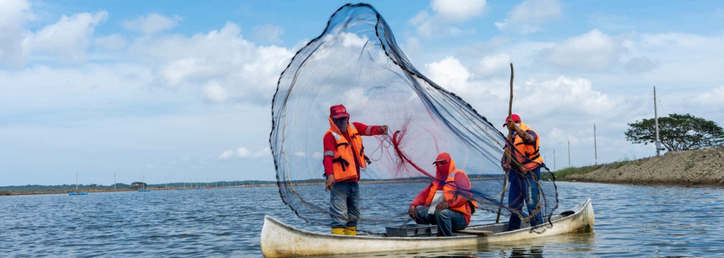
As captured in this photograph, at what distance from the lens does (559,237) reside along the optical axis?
11.8 meters

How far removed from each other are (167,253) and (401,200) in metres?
5.11

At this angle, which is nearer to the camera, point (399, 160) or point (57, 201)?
point (399, 160)

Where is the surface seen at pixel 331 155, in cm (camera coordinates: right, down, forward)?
(-47, 42, 950)

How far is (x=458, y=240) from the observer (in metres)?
10.4

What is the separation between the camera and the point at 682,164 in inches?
1469

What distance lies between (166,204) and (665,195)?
117ft

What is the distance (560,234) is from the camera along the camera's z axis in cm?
1206

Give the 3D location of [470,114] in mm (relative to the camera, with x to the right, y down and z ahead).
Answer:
(1754, -235, 9813)

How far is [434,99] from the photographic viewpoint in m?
9.65

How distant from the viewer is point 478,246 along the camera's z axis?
10.6 meters

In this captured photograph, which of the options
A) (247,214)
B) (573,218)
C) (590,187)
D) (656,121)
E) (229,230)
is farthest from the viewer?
(656,121)

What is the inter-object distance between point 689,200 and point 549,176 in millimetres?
13432

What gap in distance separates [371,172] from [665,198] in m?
17.2

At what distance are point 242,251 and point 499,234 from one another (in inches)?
197

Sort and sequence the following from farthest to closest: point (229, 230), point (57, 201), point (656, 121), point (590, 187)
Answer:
point (57, 201) > point (656, 121) > point (590, 187) > point (229, 230)

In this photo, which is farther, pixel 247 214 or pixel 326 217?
pixel 247 214

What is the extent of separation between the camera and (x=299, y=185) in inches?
388

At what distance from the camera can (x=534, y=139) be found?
10.6 m

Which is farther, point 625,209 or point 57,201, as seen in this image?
point 57,201

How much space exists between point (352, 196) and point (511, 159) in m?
2.80

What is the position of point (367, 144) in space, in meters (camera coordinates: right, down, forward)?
(0.09, 0.25, 10.01)

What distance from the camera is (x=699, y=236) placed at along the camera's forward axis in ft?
37.1
